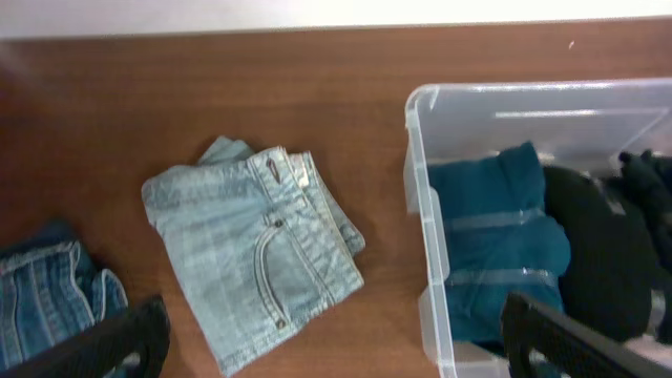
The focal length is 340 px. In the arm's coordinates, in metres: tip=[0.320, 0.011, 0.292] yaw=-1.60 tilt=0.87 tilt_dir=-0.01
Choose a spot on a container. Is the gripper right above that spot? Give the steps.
Container: at (586, 120)
Going straight down, the gripper lands at: (339, 332)
Offset right in the picture ≈ 0.271 m
Offset up in the picture ≈ 0.217 m
Picture right, in the arm's axes = (cos(yaw), sin(yaw)) = (cos(-1.60), sin(-1.60)) = (-0.029, -1.000)
Picture up, in the arm's axes = (-sin(yaw), cos(yaw)) = (1.000, -0.029)
Move = offset right × picture right + offset up × picture up = 0.271 × (-0.029, -1.000) + 0.217 × (1.000, -0.029) = (0.209, -0.277) m
Target = tip + move = (0.320, 0.011) + (0.209, -0.277) = (0.529, -0.266) m
Length of the move = √(0.209² + (-0.277)²) = 0.347 m
Lined up (within 0.02 m)? 0.347 ≥ 0.02, so no
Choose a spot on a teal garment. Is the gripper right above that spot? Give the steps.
Teal garment: at (507, 240)
Going straight down, the gripper lands at: (339, 332)
Offset right in the picture ≈ 0.167 m
Offset up in the picture ≈ 0.085 m
Picture right, in the arm's axes = (cos(yaw), sin(yaw)) = (cos(-1.60), sin(-1.60)) = (-0.029, -1.000)
Picture up, in the arm's axes = (-sin(yaw), cos(yaw)) = (1.000, -0.029)
Move = offset right × picture right + offset up × picture up = 0.167 × (-0.029, -1.000) + 0.085 × (1.000, -0.029) = (0.080, -0.169) m
Target = tip + move = (0.320, 0.011) + (0.080, -0.169) = (0.400, -0.158) m
Length of the move = √(0.080² + (-0.169)²) = 0.187 m
Lined up (within 0.02 m)? 0.187 ≥ 0.02, so no
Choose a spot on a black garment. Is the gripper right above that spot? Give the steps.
Black garment: at (612, 276)
Going straight down, the gripper lands at: (339, 332)
Offset right in the picture ≈ 0.268 m
Offset up in the picture ≈ 0.052 m
Picture right, in the arm's axes = (cos(yaw), sin(yaw)) = (cos(-1.60), sin(-1.60)) = (-0.029, -1.000)
Picture up, in the arm's axes = (-sin(yaw), cos(yaw)) = (1.000, -0.029)
Move = offset right × picture right + offset up × picture up = 0.268 × (-0.029, -1.000) + 0.052 × (1.000, -0.029) = (0.044, -0.270) m
Target = tip + move = (0.320, 0.011) + (0.044, -0.270) = (0.364, -0.259) m
Length of the move = √(0.044² + (-0.270)²) = 0.274 m
Lined up (within 0.02 m)? 0.274 ≥ 0.02, so no
